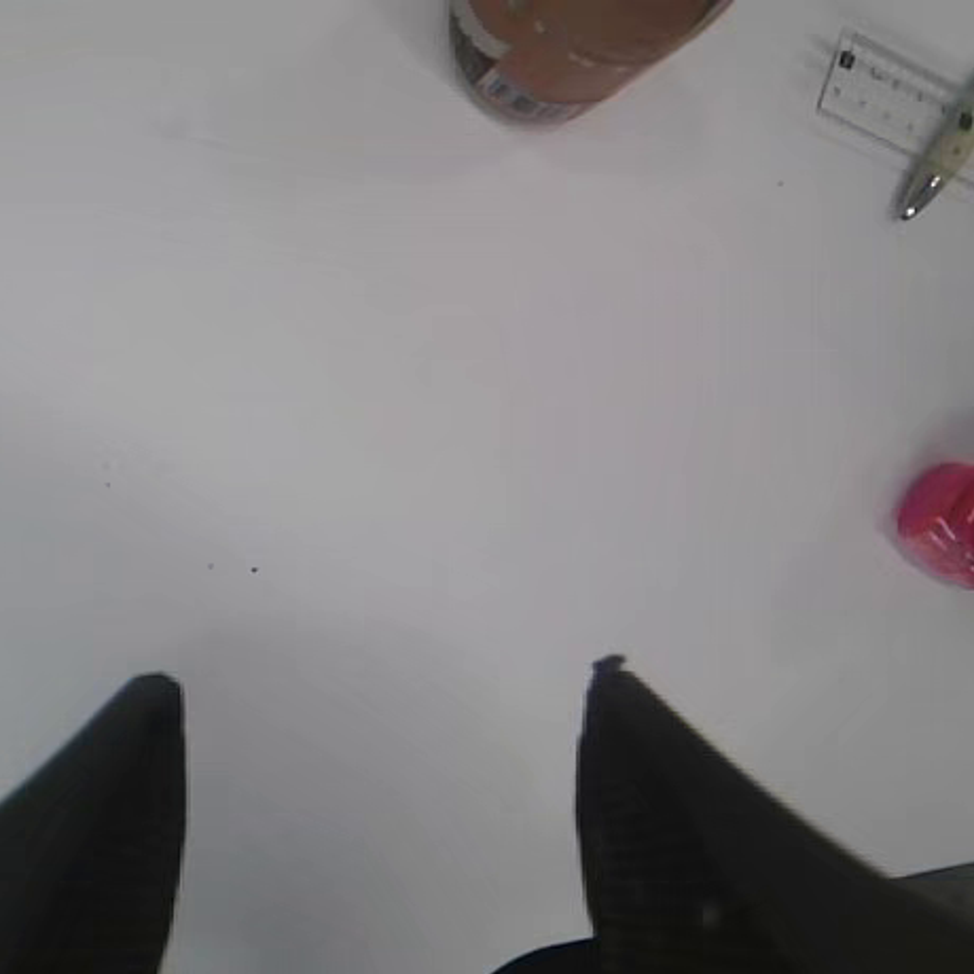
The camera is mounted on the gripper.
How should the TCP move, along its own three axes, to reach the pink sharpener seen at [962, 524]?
193mm right, 67mm down and 217mm forward

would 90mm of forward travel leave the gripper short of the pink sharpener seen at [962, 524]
yes

